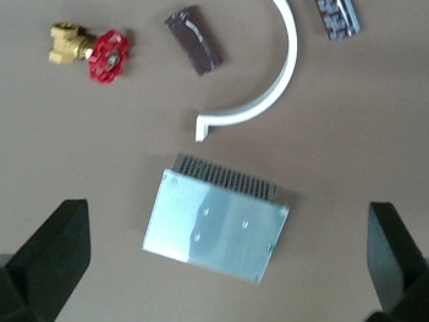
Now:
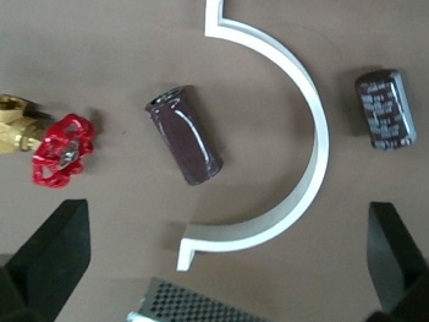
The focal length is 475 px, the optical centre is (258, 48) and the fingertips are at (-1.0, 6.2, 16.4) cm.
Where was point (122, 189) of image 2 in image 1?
[152, 86]
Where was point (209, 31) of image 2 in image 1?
out of view
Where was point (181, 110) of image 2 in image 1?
[190, 24]
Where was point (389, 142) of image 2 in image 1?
[339, 33]
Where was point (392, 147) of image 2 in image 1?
[342, 37]
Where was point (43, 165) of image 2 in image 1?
[96, 64]
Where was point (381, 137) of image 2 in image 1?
[333, 30]
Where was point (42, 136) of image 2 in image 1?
[92, 47]
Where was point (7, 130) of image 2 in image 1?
[68, 45]
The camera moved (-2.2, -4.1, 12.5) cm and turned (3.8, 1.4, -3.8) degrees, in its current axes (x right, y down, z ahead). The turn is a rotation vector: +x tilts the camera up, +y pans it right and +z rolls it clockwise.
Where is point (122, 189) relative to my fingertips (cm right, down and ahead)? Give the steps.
Match in image 1: (152, 86)
Lens distortion: small
Corrected for the turn = (152, 86) rotated by (-3.8, -1.4, 3.8) degrees = (136, 111)
Shift in y = 111 - 189 = -78 px
Pixels from centre = 111 - 48 = 63 px
Depth = (focal length * move down - pixels from centre * move ahead) / shift = (475 * (-4.1) - 63 * 12.5) / (-78) = (-1947.5 - 787.5) / (-78) = -2735 / (-78) = 35.1 cm
Right of the camera = (x - centre x) * depth / focal length = (122 - 258) * 35.1 / 475 = -10.0 cm
Down from the camera = (y - centre y) * depth / focal length = (189 - 48) * 35.1 / 475 = 10.4 cm
From the fingertips = (right, down, depth) - fingertips = (-10.0, 10.4, 35.1) - (-1.0, 6.2, 16.4) = (-9.0, 4.2, 18.7) cm
If I closed now, would that point be between the fingertips? no
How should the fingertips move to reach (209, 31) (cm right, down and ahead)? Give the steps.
Match in image 1: out of view, so can't triangulate
Depth by eye: about 29.6 cm
Right of the camera = (x - centre x) * depth / focal length = (209 - 258) * 29.6 / 475 = -3.1 cm
Down from the camera = (y - centre y) * depth / focal length = (31 - 48) * 29.6 / 475 = -1.1 cm
From the fingertips = (right, down, depth) - fingertips = (-3.1, -1.1, 29.6) - (-1.0, 6.2, 16.4) = (-2.1, -7.3, 13.2) cm
If I closed now, would that point be between the fingertips? no
